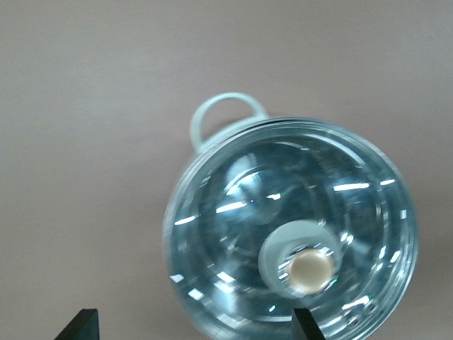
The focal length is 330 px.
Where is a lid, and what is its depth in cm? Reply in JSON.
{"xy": [290, 214], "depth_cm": 40.2}
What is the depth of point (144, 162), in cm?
43.2
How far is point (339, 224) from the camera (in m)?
0.386
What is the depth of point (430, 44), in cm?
42.1
